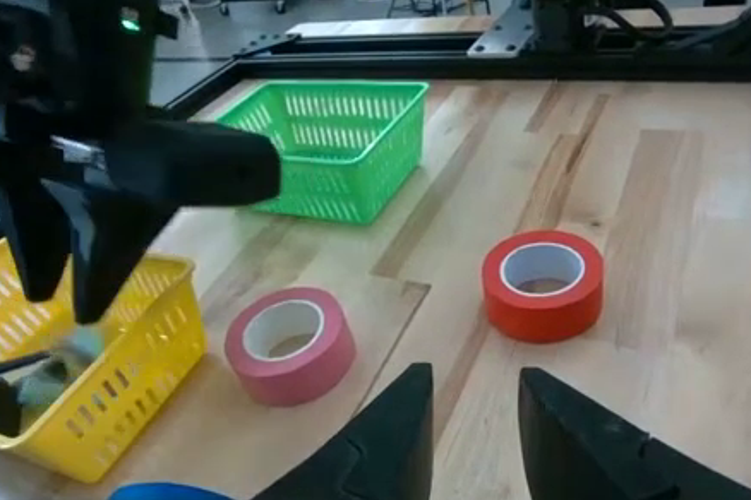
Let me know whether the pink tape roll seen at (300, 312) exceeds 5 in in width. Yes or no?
No.
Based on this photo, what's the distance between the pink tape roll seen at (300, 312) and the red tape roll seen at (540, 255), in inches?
5.2 in.
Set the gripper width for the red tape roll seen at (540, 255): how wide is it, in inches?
2.2 in.
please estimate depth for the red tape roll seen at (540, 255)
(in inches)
11.7 in.
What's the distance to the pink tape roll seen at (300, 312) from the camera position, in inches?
11.7 in.
